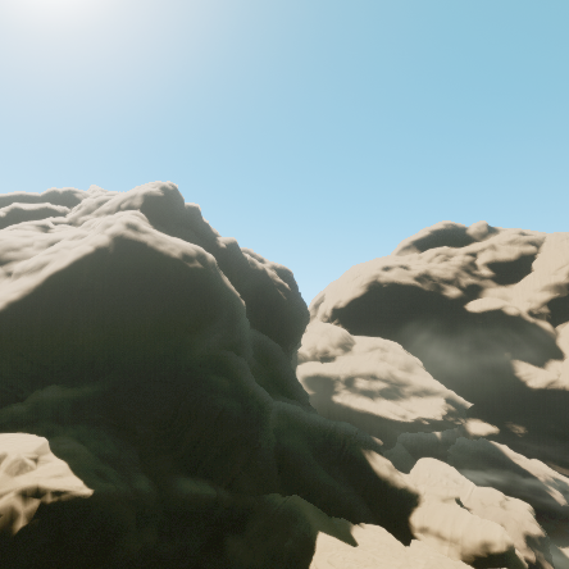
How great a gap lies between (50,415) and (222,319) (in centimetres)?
1572

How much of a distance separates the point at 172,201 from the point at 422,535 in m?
39.1

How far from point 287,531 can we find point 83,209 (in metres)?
36.7

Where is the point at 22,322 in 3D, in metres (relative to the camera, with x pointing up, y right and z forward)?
(-2.39, -16.38, 23.83)

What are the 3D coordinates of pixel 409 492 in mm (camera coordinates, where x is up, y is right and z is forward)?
(-17440, 10184, 36003)

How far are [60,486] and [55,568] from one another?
2643 millimetres

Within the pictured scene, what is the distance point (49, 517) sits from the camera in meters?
14.1

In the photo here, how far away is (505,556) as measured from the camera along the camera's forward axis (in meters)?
30.3

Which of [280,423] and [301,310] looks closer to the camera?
[280,423]

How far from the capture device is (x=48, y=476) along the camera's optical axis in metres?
15.2

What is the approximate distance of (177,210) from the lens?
4827cm

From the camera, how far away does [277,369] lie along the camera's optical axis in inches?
1890

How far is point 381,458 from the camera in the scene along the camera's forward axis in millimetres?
38026

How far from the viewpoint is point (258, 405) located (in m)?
29.5

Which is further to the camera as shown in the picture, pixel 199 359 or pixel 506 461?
pixel 506 461

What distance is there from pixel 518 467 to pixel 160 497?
6900cm

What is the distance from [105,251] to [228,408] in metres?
14.4

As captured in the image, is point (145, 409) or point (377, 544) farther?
point (145, 409)

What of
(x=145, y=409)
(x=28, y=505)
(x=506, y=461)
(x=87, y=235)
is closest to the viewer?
(x=28, y=505)

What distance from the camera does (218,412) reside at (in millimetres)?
26665

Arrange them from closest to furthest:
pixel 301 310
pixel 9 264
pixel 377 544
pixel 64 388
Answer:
pixel 377 544 → pixel 64 388 → pixel 9 264 → pixel 301 310

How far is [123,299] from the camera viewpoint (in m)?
27.6

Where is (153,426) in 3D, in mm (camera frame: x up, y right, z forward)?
(-8959, -8372, 25158)
